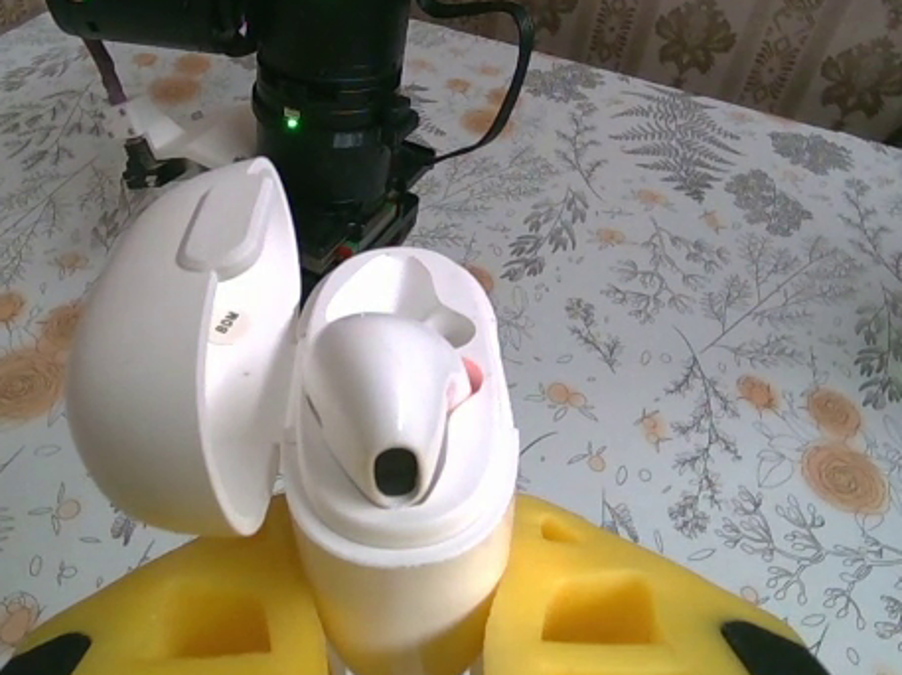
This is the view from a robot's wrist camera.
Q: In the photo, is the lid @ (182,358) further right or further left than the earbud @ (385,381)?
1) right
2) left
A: 2) left
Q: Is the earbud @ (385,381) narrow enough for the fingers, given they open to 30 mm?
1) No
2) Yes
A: 2) Yes
